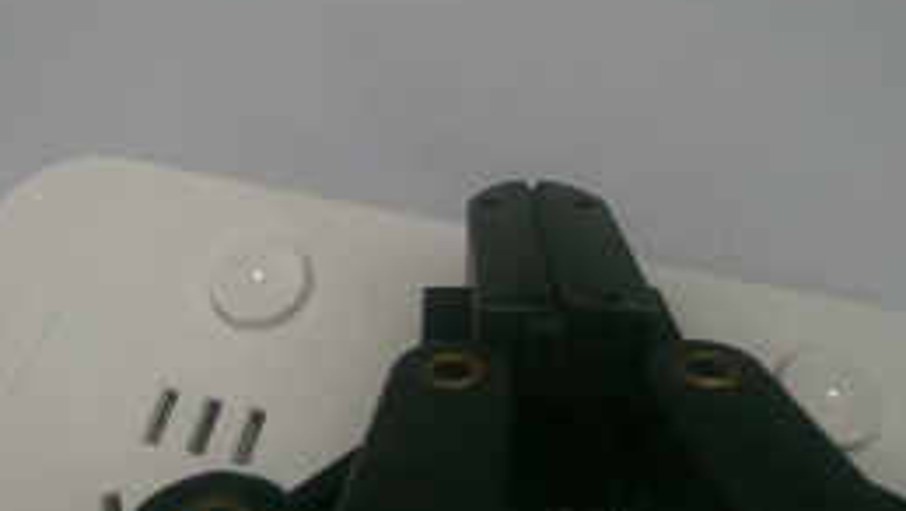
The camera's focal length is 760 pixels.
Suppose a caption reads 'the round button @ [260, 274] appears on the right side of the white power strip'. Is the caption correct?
Yes
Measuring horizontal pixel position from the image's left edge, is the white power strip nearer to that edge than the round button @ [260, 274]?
Yes
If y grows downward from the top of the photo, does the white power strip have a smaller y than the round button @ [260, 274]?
No
